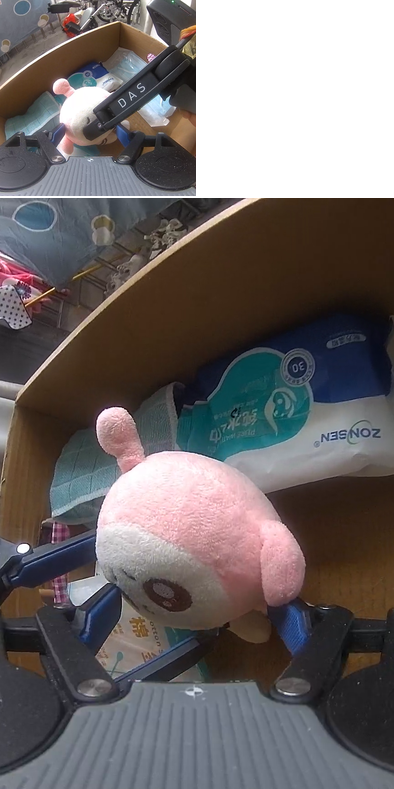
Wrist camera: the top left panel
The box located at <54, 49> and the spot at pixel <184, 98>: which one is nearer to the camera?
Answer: I'd say the spot at pixel <184, 98>.
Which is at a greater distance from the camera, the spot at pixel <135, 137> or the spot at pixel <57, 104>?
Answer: The spot at pixel <57, 104> lies farther out.
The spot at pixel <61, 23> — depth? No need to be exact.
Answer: About 123 centimetres.
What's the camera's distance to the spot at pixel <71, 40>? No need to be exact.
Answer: 19 centimetres from the camera.
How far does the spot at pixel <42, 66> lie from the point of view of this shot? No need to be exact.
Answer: Its depth is about 18 centimetres.
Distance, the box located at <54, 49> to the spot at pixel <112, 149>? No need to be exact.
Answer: It comes to 21 centimetres.
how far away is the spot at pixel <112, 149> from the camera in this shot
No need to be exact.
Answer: It's roughly 19 centimetres from the lens.
